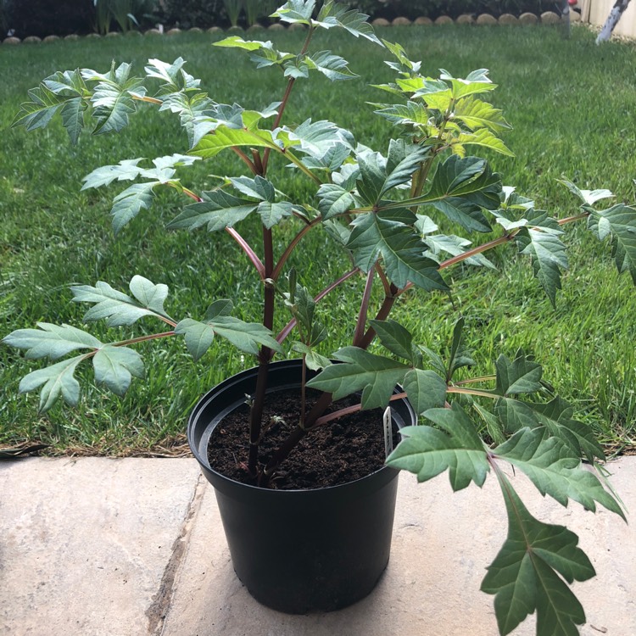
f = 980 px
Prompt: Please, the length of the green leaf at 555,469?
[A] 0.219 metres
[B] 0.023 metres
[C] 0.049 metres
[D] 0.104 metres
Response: [D]

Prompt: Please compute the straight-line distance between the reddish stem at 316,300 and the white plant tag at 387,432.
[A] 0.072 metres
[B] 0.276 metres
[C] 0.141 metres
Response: [C]

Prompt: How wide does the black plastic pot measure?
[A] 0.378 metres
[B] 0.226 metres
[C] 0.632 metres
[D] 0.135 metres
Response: [B]

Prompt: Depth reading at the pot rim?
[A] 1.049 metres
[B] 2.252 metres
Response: [A]

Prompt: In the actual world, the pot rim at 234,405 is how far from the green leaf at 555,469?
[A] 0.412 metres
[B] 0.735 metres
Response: [A]

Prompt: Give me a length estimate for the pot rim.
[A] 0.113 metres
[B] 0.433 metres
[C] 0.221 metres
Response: [C]

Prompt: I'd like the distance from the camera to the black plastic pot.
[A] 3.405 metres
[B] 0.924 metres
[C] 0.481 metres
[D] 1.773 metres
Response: [B]

